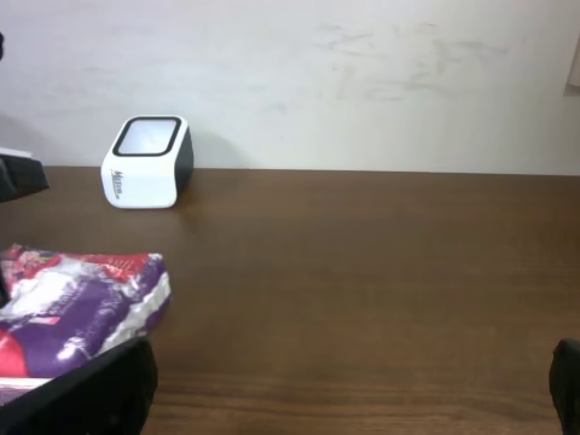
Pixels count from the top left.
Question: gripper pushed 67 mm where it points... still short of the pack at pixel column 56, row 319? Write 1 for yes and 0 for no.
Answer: 1

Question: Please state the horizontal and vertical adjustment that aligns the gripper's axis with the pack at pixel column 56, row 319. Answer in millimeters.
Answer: 189 left, 94 down

